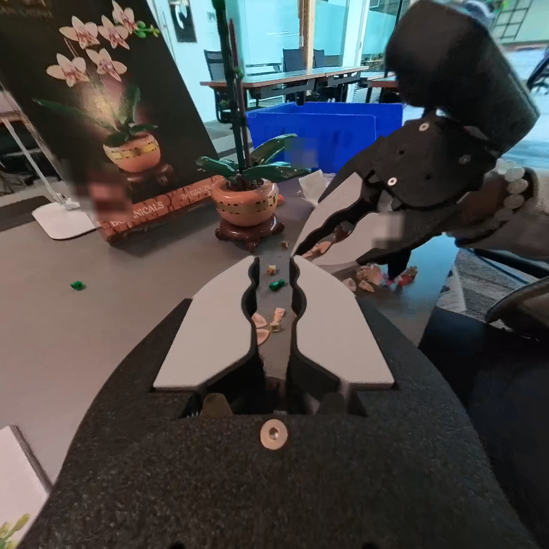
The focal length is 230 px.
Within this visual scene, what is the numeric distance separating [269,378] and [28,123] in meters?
0.347

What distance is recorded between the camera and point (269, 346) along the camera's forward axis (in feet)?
0.644

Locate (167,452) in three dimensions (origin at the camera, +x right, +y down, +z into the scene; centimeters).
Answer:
(-2.2, 3.6, 4.7)

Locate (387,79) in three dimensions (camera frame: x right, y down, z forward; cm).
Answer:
(71.8, -124.8, 147.1)

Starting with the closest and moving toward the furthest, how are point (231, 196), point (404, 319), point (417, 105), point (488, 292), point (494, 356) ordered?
1. point (417, 105)
2. point (404, 319)
3. point (231, 196)
4. point (494, 356)
5. point (488, 292)

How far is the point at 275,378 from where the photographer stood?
0.176 metres

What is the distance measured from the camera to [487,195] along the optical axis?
182 mm

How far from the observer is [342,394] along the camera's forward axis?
63 millimetres

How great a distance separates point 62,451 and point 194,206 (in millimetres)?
299

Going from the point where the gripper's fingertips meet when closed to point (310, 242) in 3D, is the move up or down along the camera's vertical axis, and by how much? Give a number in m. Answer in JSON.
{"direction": "up", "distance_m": 0.022}

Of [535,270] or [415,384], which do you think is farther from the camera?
[535,270]

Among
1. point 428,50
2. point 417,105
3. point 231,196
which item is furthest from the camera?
point 231,196

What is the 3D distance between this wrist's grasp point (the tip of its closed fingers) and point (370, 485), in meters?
0.114

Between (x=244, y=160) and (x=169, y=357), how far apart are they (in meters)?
0.245

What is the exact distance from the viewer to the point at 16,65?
226 mm

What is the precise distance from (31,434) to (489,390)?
41.8 centimetres

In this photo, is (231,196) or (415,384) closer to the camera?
(415,384)

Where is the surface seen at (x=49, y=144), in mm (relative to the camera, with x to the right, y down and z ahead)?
(-237, -137, 243)

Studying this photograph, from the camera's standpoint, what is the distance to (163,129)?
307mm

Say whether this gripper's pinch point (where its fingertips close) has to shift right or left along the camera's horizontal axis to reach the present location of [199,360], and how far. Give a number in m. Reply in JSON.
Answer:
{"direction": "left", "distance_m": 0.023}

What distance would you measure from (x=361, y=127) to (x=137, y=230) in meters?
0.398

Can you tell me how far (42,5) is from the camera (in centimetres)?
23.6

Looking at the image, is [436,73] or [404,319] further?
[404,319]

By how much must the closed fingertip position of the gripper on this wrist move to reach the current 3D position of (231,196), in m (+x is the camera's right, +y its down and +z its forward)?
(-0.047, -0.077, 0.111)

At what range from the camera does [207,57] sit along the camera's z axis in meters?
2.522

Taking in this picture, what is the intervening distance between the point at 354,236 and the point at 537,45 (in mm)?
6679

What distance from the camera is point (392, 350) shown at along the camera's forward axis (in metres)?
0.072
